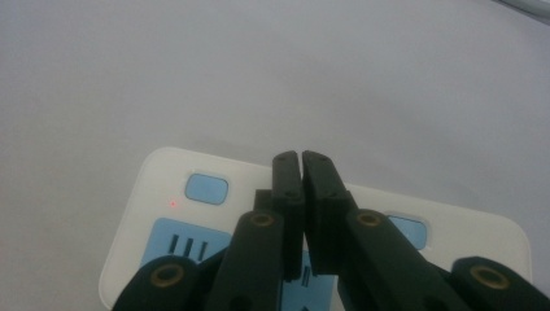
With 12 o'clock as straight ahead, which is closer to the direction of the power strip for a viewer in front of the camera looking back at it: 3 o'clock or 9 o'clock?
3 o'clock.
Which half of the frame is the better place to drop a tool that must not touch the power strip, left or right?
Right.
